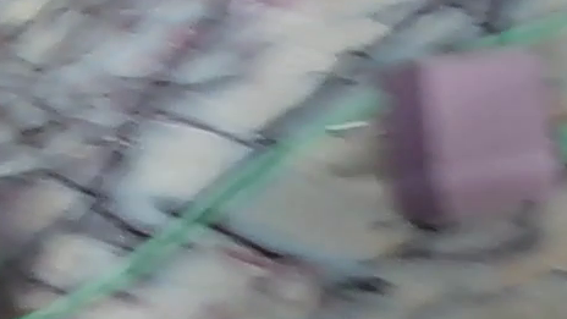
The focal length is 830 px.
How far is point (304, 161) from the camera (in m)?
0.254
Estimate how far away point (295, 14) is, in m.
0.284
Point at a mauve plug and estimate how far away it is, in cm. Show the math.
Position in the image: (474, 149)
Endpoints: (382, 154), (557, 125)
Apparent size = √((557 - 382)² + (154 - 125)²) = 177 px
Actual size ≈ 4.7 cm
Distance = focal length × actual size / apparent size = 830 × 4.7 / 177 = 22.0 cm
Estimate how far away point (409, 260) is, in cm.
22.7
